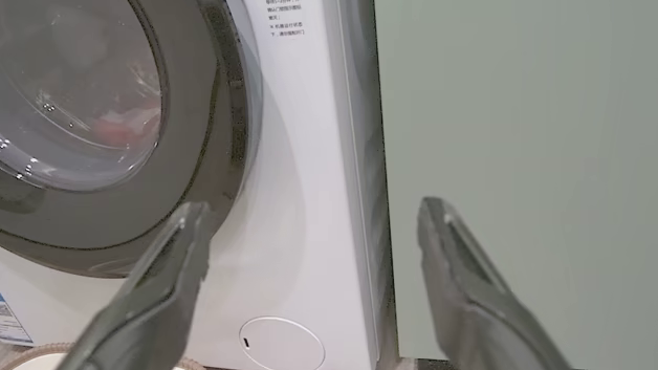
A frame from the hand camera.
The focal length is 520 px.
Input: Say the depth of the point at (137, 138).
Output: Around 54 cm
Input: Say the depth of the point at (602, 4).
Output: Around 37 cm
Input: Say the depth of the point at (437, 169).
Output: Around 48 cm
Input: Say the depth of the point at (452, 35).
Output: Around 40 cm
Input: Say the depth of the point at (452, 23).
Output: Around 40 cm
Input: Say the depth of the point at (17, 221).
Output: Around 59 cm
